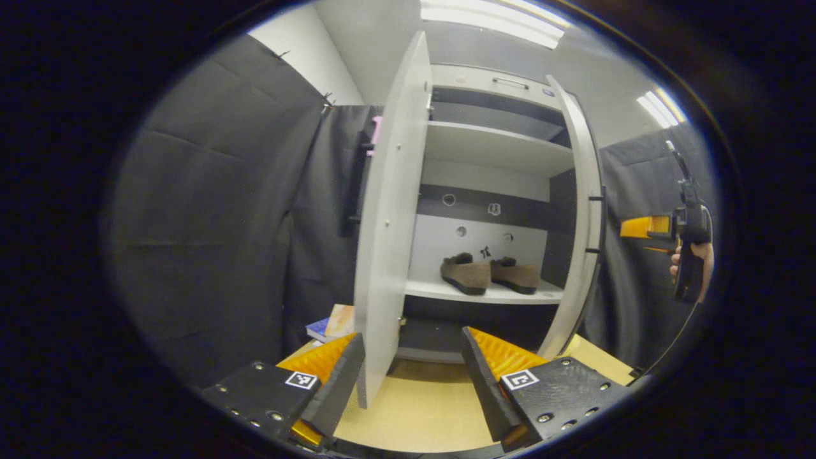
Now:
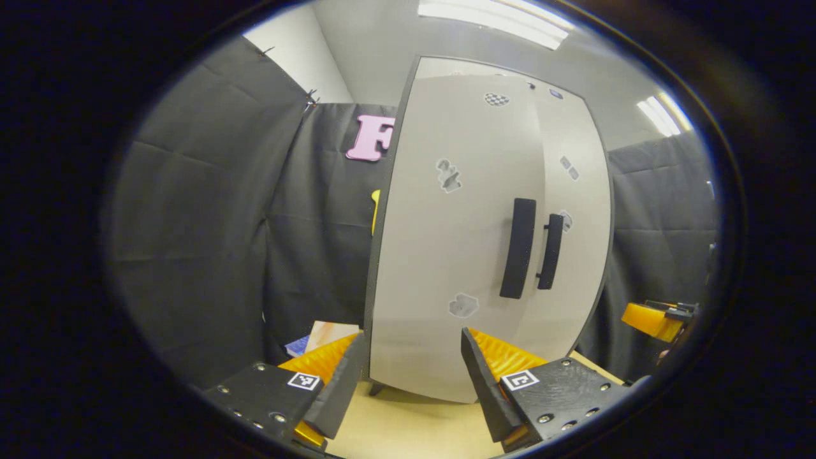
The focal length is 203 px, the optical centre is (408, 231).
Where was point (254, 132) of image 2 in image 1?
[276, 131]
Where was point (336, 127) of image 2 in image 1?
[353, 127]
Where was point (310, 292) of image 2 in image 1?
[329, 279]
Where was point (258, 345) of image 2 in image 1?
[277, 330]
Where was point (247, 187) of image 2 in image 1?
[271, 181]
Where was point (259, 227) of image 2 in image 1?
[282, 218]
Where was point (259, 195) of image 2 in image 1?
[283, 189]
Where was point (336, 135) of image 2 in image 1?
[354, 135]
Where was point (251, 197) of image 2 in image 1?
[275, 191]
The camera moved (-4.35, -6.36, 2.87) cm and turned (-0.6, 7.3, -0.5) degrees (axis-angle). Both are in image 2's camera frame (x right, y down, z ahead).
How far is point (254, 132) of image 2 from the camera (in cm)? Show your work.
In image 1: (276, 131)
Lens distortion: too large to triangulate
Estimated depth ≈ 59.8 cm
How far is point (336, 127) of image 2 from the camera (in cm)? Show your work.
In image 1: (353, 127)
Lens distortion: too large to triangulate
Estimated depth ≈ 94.0 cm
